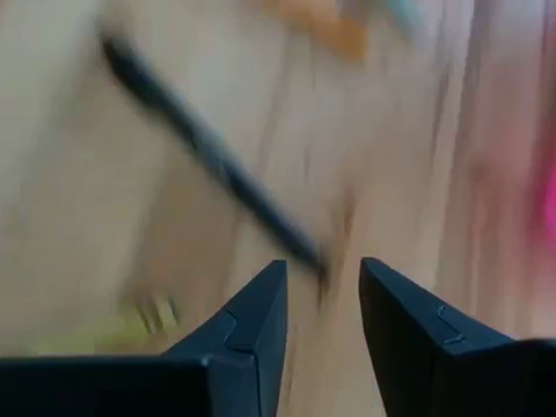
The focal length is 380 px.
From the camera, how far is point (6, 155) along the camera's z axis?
0.149m

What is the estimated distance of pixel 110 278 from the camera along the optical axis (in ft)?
0.478

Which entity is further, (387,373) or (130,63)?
(130,63)

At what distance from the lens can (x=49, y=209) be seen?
147 mm

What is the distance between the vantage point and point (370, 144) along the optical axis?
0.176m

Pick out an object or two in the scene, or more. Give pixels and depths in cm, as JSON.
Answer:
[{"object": "black pen", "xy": [212, 151], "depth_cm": 16.2}]

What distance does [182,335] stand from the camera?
0.146m

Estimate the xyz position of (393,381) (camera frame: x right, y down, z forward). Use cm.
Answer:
(2.4, 3.7, 7.9)

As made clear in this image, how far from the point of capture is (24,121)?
0.153 m

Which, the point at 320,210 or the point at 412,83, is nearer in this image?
the point at 320,210

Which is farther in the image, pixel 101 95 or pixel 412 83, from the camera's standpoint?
pixel 412 83

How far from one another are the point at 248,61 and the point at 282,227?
0.259ft

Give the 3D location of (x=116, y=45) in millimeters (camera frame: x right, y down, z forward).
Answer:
(-71, -71, 166)

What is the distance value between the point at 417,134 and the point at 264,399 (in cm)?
15.2

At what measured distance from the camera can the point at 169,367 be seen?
35 millimetres

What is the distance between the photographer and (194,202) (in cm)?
15.7

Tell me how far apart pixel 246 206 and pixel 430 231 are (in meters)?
0.085

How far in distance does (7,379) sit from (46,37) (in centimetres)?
17.1
